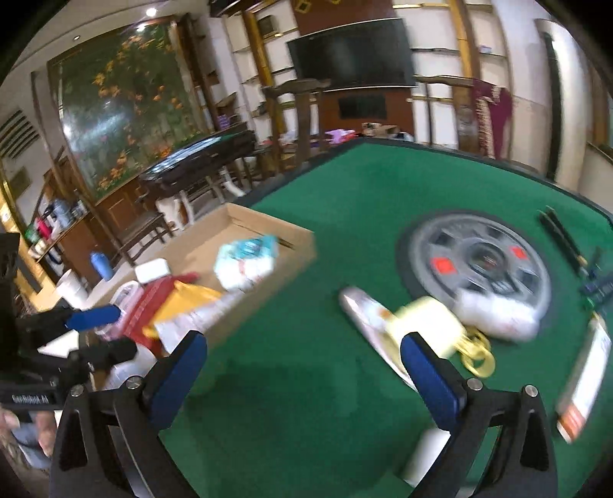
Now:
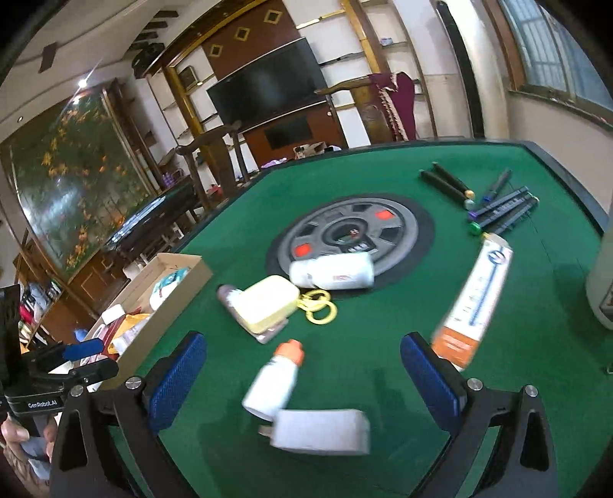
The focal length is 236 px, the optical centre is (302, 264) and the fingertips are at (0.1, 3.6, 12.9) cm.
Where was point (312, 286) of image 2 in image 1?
[473, 324]
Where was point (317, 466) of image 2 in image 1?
out of view
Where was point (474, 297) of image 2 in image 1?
[589, 380]
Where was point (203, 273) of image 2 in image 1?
[304, 255]
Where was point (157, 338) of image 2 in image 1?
[229, 332]
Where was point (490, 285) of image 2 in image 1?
[598, 371]
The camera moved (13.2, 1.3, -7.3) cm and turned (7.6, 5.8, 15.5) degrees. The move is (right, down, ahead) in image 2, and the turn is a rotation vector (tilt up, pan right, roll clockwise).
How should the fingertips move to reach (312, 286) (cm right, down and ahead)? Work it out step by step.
Match in image 1: (473, 324)
Lens distortion: too large to triangulate
Depth by eye ≈ 23.7 cm
Right of the camera = (x − centre x) × depth / focal length = (312 − 302) × 23.7 / 236 = 1.0 cm
Down from the camera = (y − centre y) × depth / focal length = (286 − 264) × 23.7 / 236 = 2.2 cm
Offset = (right, down, depth) − fingertips = (1.0, 2.2, 23.7) − (0.1, 3.6, 12.9) = (0.9, -1.4, 10.8) cm
If I closed now, would that point be between the fingertips? no
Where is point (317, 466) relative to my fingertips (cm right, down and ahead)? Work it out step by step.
Match in image 1: out of view, so can't triangulate
Depth by eye ≈ 11.6 cm
Right of the camera ≈ 1.0 cm
Down from the camera ≈ 13.7 cm
Offset = (right, down, depth) − fingertips = (1.0, 13.7, 11.6) − (0.1, 3.6, 12.9) = (0.9, 10.1, -1.3) cm
If I closed now, would that point be between the fingertips? no
